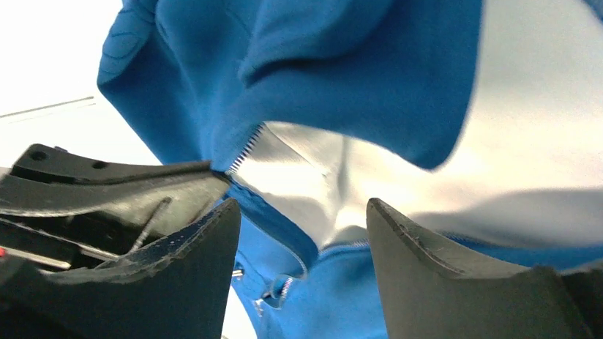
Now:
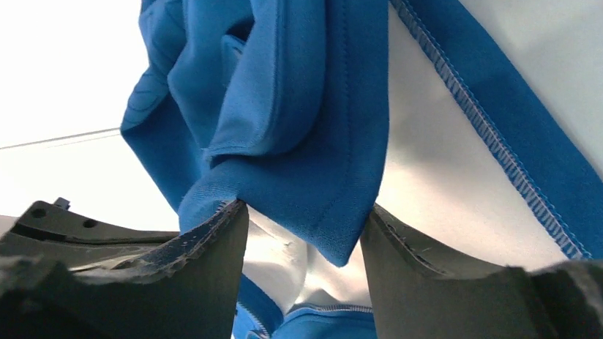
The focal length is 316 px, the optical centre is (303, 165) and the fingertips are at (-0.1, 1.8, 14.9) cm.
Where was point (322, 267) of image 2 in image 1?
[358, 202]
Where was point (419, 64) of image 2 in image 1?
out of view
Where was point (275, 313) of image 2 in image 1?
[311, 248]
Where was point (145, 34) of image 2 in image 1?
out of view
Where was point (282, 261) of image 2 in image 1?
[317, 193]
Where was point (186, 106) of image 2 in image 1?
[179, 44]
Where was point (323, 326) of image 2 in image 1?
[357, 261]
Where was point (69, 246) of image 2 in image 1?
[81, 187]
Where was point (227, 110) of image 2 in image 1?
[274, 6]
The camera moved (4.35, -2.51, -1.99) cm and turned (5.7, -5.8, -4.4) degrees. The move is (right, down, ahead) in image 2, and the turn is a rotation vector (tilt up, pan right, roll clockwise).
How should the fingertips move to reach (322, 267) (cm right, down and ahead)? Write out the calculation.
Same point in image 1: (358, 202)
Lens distortion: small
Without the rotation = (358, 202) rotated by (-5.7, 5.8, 4.4) degrees = (389, 241)
Shift in x = 389 - 322 = 67 px
Pixels from centre = 389 - 303 = 86 px
Depth = (focal length * move right - pixels from centre * move ahead) / shift = (316 * 4.35 - 86 * (-1.99)) / 67 = (1374.6 - (-171.14)) / 67 = 1545.74 / 67 = 23.1 cm
Right of the camera = (x - centre x) * depth / focal length = (322 - 303) * 23.1 / 316 = 1.4 cm
Down from the camera = (y - centre y) * depth / focal length = (267 - 165) * 23.1 / 316 = 7.5 cm
Offset = (right, down, depth) - fingertips = (1.4, 7.5, 23.1) - (-0.1, 1.8, 14.9) = (1.5, 5.7, 8.2) cm
Between the fingers? no
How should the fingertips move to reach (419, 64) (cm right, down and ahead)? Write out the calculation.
Same point in image 1: out of view, so can't triangulate
Depth by eye: about 13.5 cm
Right of the camera = (x - centre x) * depth / focal length = (419 - 303) * 13.5 / 316 = 5.0 cm
Down from the camera = (y - centre y) * depth / focal length = (64 - 165) * 13.5 / 316 = -4.3 cm
Offset = (right, down, depth) - fingertips = (5.0, -4.3, 13.5) - (-0.1, 1.8, 14.9) = (5.1, -6.1, -1.4) cm
Between the fingers? no
